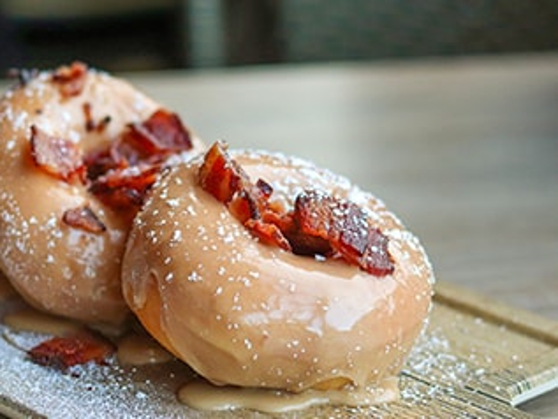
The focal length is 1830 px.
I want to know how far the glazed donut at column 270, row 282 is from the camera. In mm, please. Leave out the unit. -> 514
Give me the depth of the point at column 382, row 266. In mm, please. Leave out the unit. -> 526
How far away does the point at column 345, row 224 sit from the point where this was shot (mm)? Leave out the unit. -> 528
